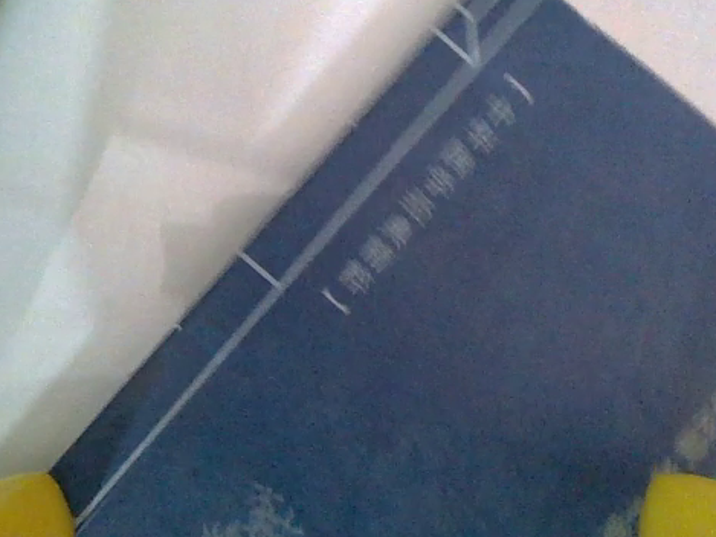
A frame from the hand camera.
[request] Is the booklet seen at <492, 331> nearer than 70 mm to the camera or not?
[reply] no
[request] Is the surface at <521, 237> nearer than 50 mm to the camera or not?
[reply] no
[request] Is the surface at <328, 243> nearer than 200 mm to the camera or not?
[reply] yes
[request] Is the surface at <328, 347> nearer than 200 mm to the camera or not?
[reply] yes
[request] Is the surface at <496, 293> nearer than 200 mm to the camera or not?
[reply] yes
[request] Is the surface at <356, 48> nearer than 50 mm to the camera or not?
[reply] no
